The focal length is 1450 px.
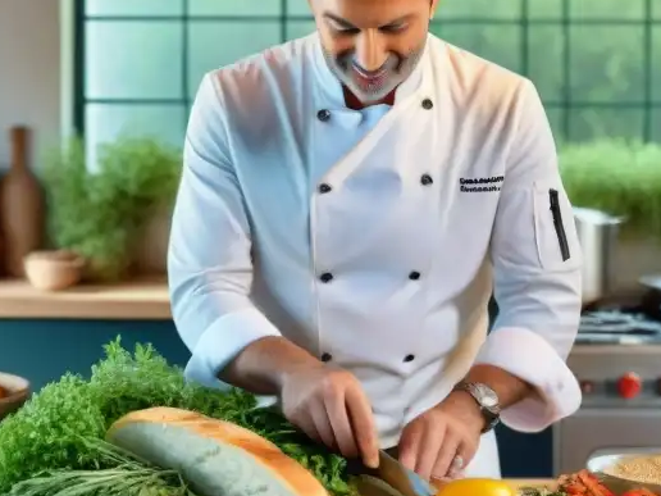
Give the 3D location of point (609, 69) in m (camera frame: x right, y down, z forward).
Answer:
(0.97, -0.62, 5.03)

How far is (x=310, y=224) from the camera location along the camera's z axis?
8.30 ft

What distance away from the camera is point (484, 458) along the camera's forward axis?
8.67ft

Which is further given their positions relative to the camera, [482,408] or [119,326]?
[119,326]

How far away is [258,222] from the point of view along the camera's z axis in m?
2.56

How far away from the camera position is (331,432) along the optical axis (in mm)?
2019

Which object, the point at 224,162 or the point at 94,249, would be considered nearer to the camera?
the point at 224,162

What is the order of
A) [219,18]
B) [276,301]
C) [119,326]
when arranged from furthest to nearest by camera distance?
1. [219,18]
2. [119,326]
3. [276,301]

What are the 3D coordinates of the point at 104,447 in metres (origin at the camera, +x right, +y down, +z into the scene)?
(-0.29, 0.26, 1.86)

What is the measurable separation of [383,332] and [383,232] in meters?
0.18

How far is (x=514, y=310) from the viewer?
2.45 m

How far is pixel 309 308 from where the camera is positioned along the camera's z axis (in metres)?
2.57

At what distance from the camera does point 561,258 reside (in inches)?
97.0

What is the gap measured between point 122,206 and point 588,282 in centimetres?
146

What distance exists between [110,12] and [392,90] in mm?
2850

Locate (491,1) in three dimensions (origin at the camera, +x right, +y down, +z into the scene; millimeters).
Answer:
(558, -853, 4992)

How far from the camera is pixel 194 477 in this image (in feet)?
6.08

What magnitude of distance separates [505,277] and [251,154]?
49 cm

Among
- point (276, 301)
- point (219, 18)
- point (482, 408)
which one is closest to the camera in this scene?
point (482, 408)

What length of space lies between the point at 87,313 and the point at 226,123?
177 centimetres

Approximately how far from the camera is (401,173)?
250cm

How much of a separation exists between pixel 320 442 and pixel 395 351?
0.56m

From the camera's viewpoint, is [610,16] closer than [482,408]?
No
